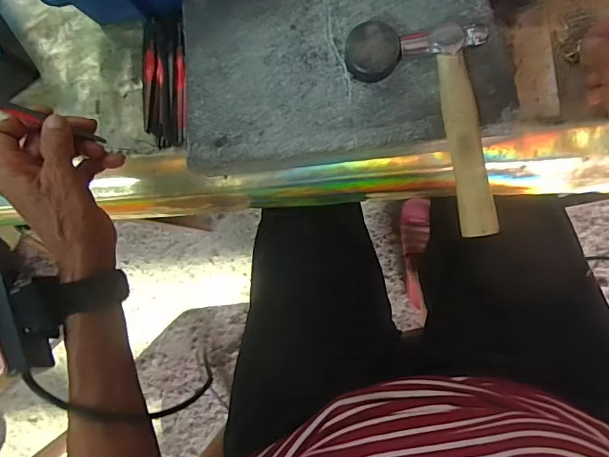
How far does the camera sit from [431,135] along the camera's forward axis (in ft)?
1.082

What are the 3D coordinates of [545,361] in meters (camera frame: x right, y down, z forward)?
(0.204, 0.112, 0.386)

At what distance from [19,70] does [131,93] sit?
0.094m

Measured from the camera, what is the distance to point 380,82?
33.2cm

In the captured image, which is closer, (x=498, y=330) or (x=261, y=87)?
(x=261, y=87)

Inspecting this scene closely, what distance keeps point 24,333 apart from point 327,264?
270 mm

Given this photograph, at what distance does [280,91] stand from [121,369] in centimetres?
23.1

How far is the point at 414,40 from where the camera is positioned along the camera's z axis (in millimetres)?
315

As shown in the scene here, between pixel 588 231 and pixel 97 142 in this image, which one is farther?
pixel 588 231

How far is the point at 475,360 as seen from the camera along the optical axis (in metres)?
0.420

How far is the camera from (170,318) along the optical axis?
3.008ft

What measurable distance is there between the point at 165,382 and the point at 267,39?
79.3cm

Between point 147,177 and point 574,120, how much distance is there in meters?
0.373

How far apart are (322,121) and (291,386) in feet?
0.828

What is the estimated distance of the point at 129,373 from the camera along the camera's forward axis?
1.042ft

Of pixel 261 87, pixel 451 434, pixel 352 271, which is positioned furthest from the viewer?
pixel 352 271

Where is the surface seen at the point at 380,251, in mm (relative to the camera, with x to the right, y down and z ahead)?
(152, 46, 904)

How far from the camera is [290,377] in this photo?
1.425ft

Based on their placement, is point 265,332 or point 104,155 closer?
point 104,155

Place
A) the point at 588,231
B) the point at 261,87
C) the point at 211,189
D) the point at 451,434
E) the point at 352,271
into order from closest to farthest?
the point at 451,434 < the point at 261,87 < the point at 211,189 < the point at 352,271 < the point at 588,231

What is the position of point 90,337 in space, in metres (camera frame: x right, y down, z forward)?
(-0.143, 0.073, 0.298)

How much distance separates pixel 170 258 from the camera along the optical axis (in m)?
0.924

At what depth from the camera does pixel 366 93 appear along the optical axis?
13.08 inches
